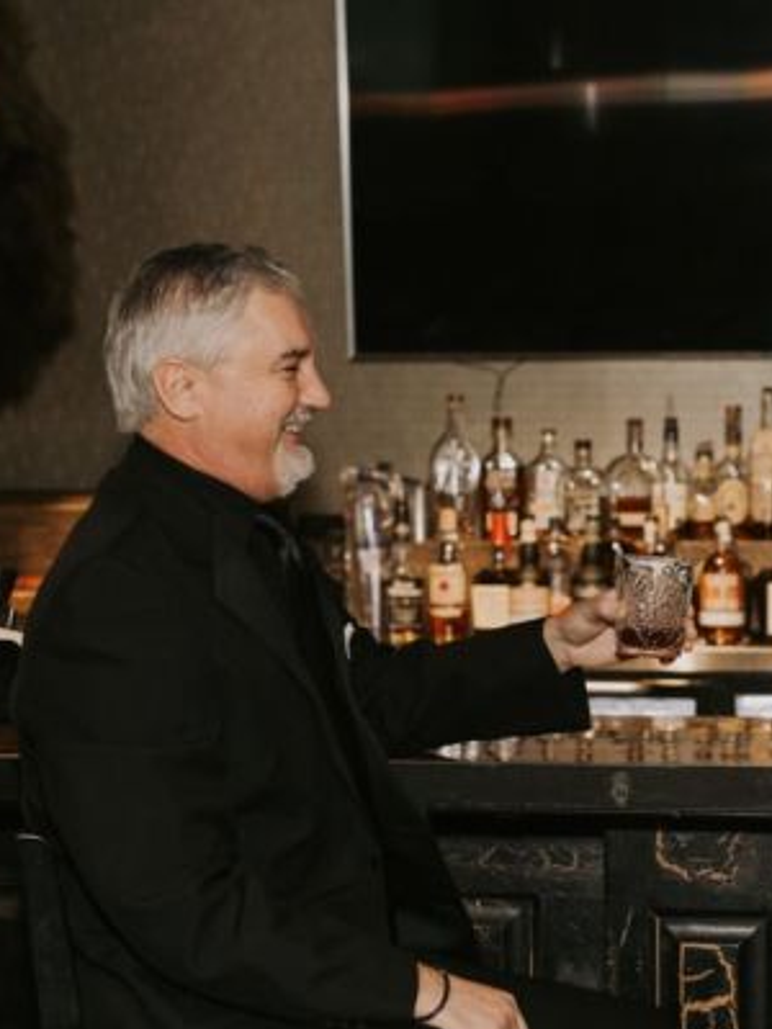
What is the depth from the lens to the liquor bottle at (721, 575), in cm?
481.6
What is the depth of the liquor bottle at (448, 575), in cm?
491.8
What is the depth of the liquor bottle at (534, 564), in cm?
492.2
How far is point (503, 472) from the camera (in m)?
4.996
